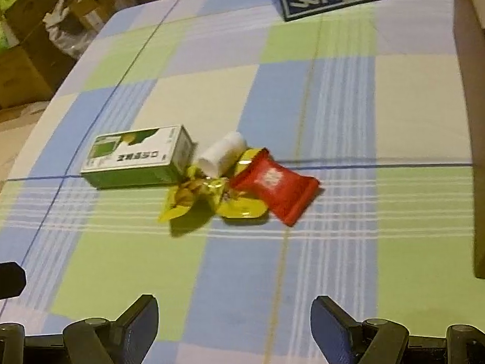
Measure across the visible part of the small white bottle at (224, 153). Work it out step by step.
Actual span ~ 5.4 cm
Edge pixels: (200, 173), (243, 138)
Apparent span = sqrt((243 - 200)**2 + (173 - 138)**2) = 55 px
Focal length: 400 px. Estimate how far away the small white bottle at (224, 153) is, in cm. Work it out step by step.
Depth = focal length * actual span / apparent span = 400 * 5.4 / 55 = 39.3 cm
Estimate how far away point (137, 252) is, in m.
0.36
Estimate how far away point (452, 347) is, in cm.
7.4
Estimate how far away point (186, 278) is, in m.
0.33
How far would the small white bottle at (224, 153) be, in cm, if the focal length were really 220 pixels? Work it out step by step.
Depth = focal length * actual span / apparent span = 220 * 5.4 / 55 = 21.6 cm
